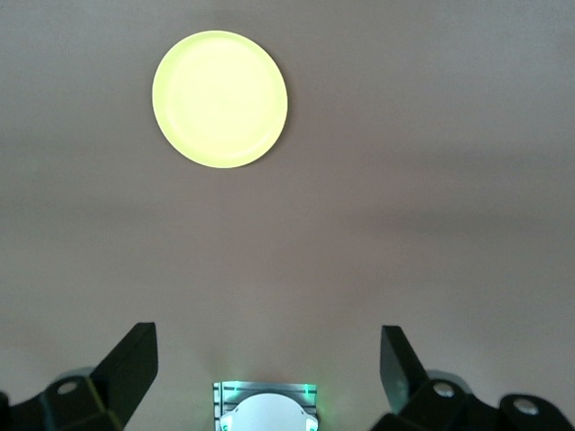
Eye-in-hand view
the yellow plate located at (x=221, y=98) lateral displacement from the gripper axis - Left 3.7 in.
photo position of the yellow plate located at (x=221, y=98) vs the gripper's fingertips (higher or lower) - Higher.
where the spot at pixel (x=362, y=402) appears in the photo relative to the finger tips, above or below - Below.
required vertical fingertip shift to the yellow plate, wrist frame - Up 6.0 in.
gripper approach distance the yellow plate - 15.5 in.
